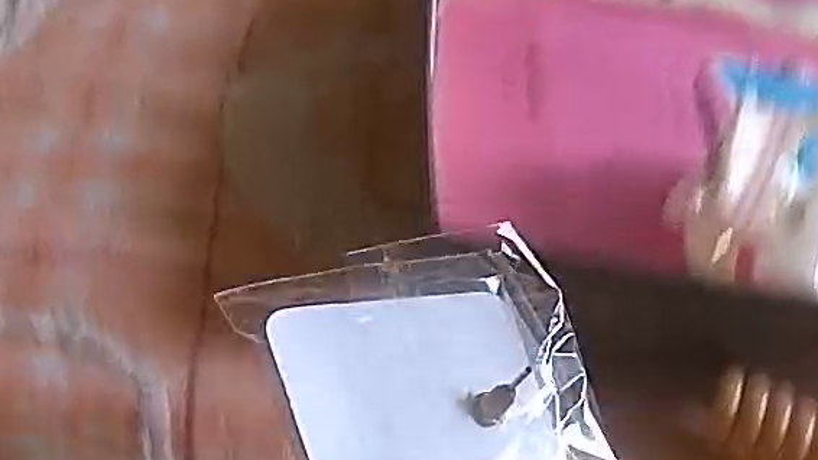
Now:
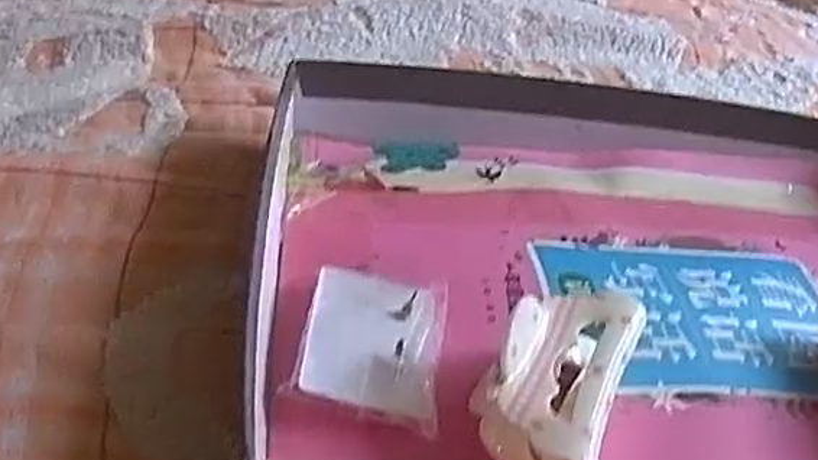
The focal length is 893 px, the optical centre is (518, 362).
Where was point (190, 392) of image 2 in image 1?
[327, 162]
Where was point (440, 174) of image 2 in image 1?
out of view
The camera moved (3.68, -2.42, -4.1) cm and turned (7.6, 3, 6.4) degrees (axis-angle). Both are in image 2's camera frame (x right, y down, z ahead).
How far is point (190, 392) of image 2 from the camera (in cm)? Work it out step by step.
In image 1: (327, 162)
Lens distortion: too large to triangulate
Depth ≈ 25.8 cm
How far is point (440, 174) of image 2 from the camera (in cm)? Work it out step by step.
In image 1: out of view, so can't triangulate
Depth ≈ 37.1 cm
